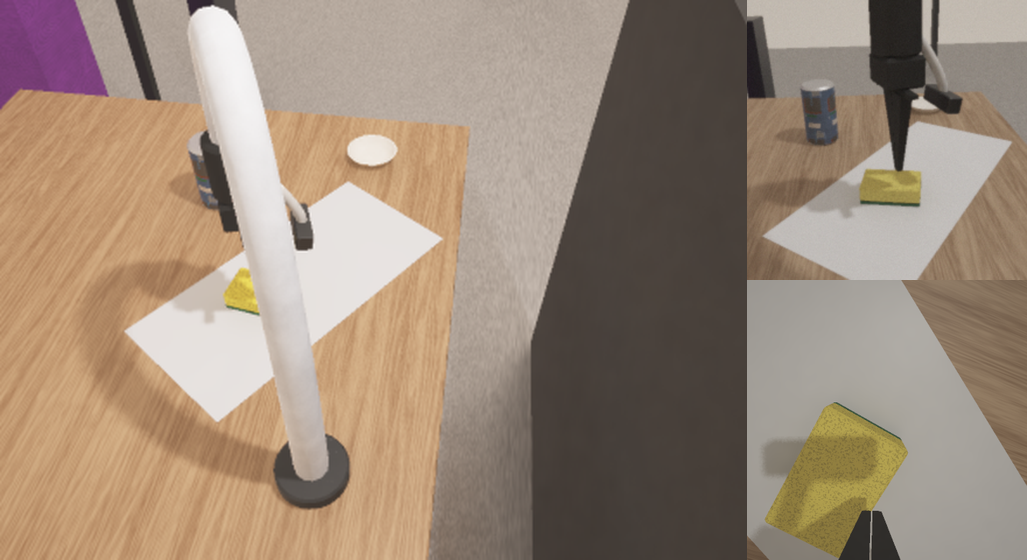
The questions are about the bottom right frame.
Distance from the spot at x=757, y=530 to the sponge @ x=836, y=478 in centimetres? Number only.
10
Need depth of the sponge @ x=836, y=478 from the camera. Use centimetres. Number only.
12
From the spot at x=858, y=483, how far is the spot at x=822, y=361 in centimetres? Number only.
9
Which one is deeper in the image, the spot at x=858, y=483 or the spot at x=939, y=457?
spot at x=939, y=457
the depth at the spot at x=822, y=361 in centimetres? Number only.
13
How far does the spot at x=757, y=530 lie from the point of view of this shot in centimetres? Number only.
15
